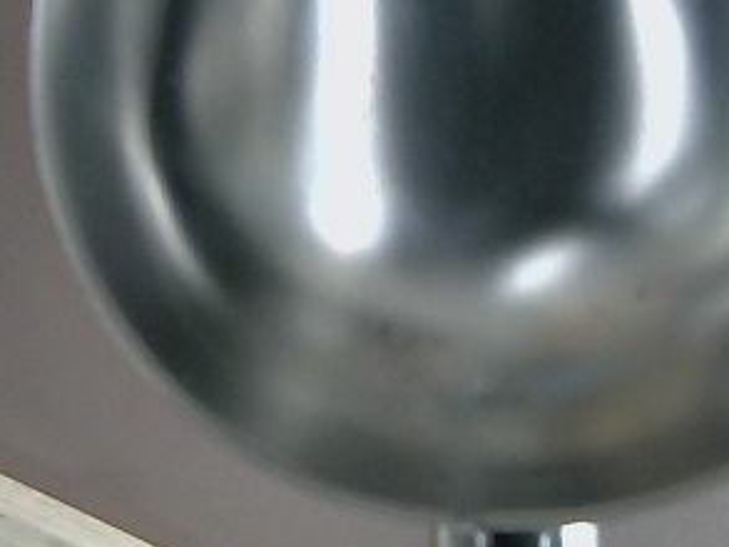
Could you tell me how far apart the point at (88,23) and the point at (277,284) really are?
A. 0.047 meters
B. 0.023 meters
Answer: A. 0.047 meters
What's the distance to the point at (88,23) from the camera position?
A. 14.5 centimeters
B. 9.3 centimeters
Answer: A. 14.5 centimeters
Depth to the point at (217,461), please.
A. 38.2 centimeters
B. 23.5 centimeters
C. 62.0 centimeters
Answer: A. 38.2 centimeters
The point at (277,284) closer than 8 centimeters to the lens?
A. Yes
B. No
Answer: B. No
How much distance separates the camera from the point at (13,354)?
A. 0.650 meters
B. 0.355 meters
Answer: B. 0.355 meters
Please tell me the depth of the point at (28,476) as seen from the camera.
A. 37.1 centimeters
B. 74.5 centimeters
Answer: A. 37.1 centimeters
